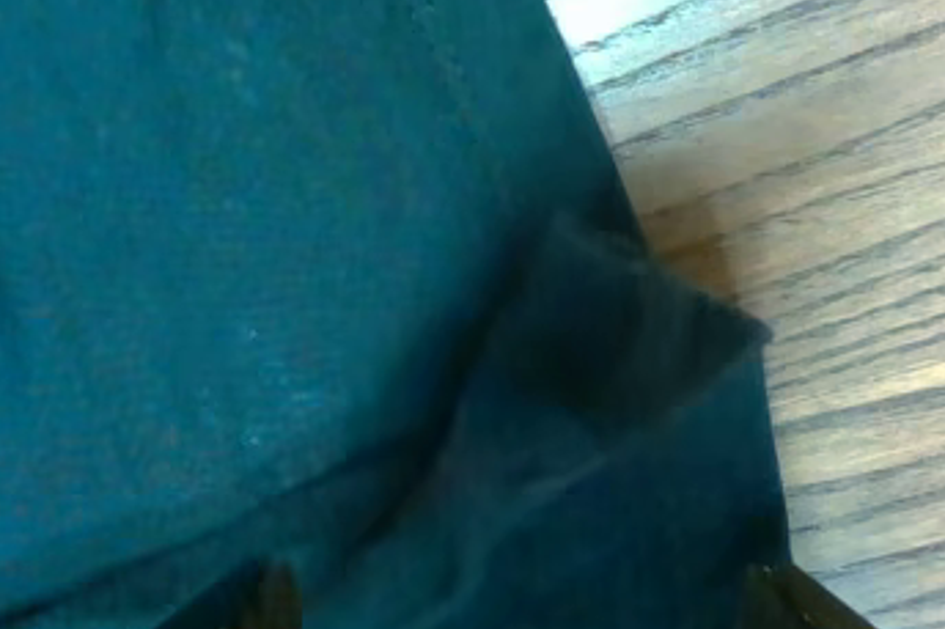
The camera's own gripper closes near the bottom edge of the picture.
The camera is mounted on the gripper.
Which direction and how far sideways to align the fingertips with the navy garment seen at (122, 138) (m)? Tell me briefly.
Looks like 0.068 m to the left.
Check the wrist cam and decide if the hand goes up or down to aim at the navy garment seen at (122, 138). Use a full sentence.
Go up to aim at the navy garment seen at (122, 138).
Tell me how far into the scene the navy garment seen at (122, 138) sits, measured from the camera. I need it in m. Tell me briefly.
It's 0.153 m away.
